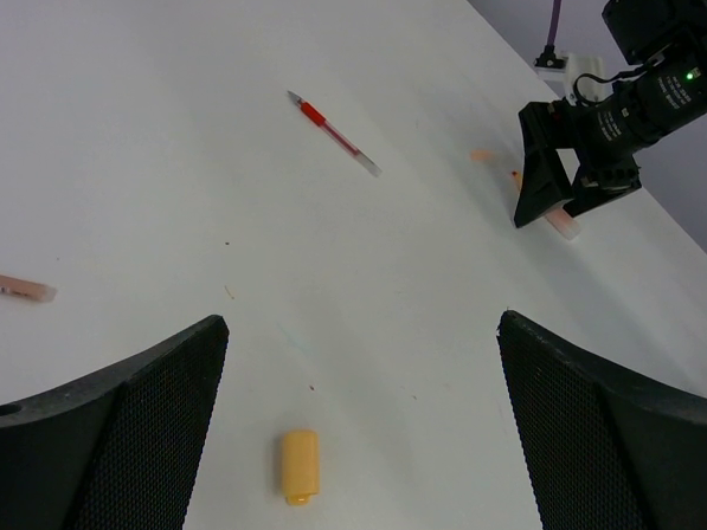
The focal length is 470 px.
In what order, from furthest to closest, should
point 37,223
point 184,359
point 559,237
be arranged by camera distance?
point 559,237
point 37,223
point 184,359

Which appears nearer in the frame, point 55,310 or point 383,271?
point 55,310

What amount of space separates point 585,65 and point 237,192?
0.354 m

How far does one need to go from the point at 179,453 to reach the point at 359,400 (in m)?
0.246

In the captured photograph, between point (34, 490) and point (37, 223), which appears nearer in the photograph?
point (34, 490)

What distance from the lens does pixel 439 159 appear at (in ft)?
1.712

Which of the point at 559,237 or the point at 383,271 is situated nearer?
the point at 383,271

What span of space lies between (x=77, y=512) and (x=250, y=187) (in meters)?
0.367

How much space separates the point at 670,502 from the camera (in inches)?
2.58

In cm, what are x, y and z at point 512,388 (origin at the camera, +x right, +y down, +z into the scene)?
(4.7, 3.7, 13.7)

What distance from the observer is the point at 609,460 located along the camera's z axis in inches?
3.24

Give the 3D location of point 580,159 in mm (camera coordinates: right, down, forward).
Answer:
(213, -100, 428)

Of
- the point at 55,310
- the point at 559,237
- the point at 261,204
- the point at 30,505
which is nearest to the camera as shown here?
the point at 30,505

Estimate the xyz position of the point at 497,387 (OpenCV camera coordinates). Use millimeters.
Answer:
(123, 104, 390)

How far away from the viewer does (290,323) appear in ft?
1.195

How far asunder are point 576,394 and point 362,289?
308mm

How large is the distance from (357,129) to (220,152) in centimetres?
15.3

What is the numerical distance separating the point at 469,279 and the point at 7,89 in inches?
17.28

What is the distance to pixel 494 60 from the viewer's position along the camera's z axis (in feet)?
2.233

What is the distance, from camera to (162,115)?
0.434 m

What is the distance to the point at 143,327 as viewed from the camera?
1.079 feet

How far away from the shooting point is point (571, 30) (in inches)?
27.45

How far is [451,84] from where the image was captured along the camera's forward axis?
61.0 cm
